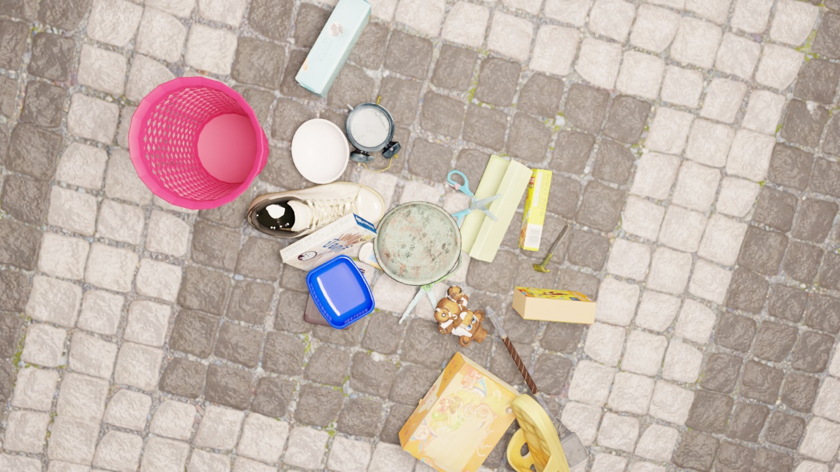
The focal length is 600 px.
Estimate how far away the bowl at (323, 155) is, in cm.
104.8
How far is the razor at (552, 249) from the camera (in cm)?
111.3
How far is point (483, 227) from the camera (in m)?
1.048
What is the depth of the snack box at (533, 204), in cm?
109.5
